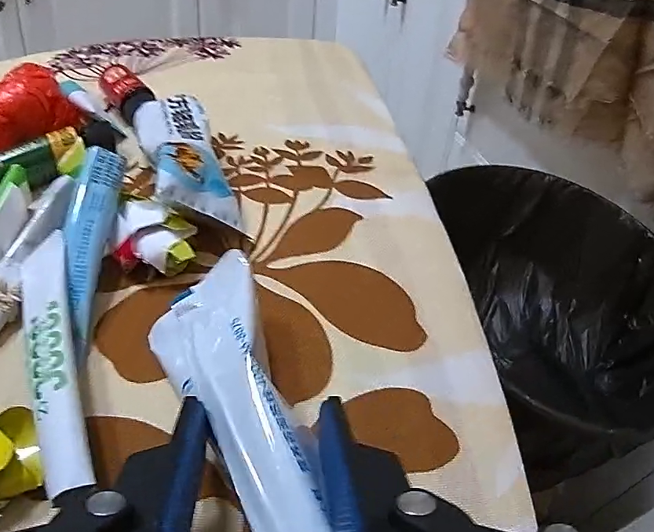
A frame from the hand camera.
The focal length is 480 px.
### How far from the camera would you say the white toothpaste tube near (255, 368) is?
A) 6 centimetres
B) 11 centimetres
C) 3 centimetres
B) 11 centimetres

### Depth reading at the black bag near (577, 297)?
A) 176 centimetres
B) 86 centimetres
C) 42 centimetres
C) 42 centimetres

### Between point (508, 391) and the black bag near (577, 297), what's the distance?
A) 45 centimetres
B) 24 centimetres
B) 24 centimetres

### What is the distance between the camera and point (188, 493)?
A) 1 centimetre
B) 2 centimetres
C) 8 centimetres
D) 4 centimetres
C) 8 centimetres

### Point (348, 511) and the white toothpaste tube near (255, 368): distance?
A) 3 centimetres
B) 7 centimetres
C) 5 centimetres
C) 5 centimetres

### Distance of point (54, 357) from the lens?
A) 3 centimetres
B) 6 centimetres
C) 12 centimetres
C) 12 centimetres

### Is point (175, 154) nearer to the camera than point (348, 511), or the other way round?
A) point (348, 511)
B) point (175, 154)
A) point (348, 511)

